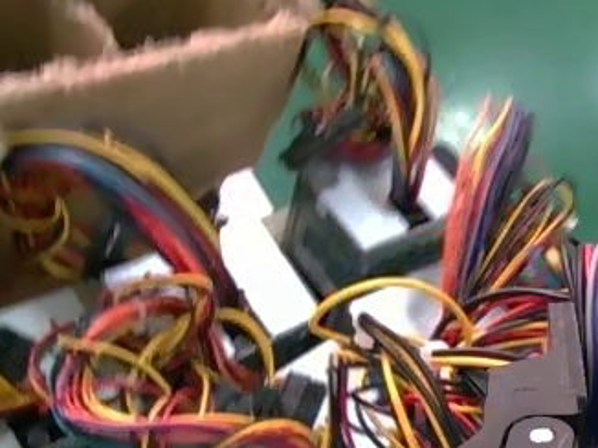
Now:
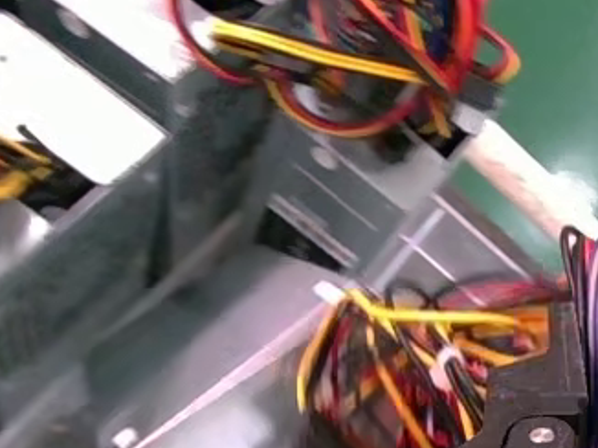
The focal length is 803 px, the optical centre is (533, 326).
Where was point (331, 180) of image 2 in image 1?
out of view
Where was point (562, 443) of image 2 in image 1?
on the gripper
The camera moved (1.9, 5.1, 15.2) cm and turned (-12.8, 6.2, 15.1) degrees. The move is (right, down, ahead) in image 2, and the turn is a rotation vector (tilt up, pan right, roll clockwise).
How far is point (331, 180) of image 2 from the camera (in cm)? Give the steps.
Match in image 1: out of view, so can't triangulate
Estimated depth ≈ 33.7 cm
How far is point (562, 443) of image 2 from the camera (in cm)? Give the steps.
Match in image 1: it moves with the camera, so can't triangulate
Estimated depth ≈ 11.4 cm
